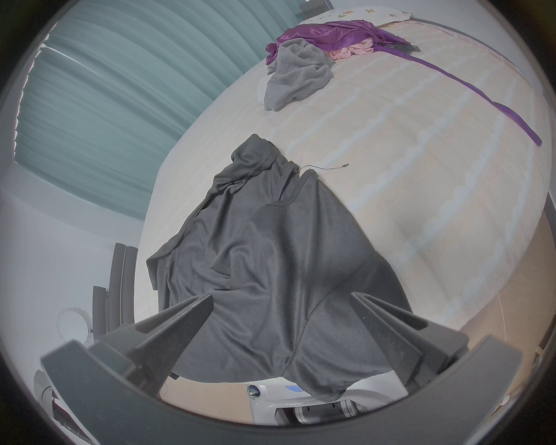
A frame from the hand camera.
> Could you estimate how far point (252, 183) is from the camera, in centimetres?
around 26.7 cm
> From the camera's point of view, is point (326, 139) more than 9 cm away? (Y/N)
Y
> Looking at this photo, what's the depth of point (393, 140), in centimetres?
around 15.5 cm
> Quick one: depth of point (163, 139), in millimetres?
around 1174 mm
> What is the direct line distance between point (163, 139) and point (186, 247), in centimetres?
around 156.0 cm
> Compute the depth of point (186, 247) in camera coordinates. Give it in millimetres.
around 329 mm
